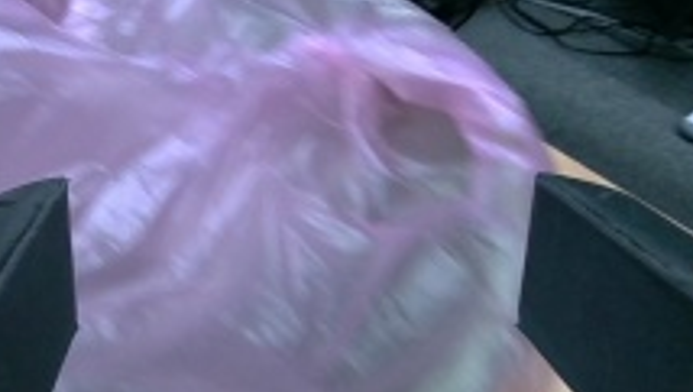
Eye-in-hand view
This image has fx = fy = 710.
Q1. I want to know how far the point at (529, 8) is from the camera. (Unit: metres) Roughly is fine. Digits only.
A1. 1.95

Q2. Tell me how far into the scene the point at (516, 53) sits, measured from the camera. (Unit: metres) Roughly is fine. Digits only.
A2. 1.81

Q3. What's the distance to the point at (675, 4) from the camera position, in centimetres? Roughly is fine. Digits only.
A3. 170

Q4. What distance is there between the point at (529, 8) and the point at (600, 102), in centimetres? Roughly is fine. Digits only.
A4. 39

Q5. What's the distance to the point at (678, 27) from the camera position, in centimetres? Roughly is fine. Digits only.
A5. 171

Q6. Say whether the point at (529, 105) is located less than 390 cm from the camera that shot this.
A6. Yep.

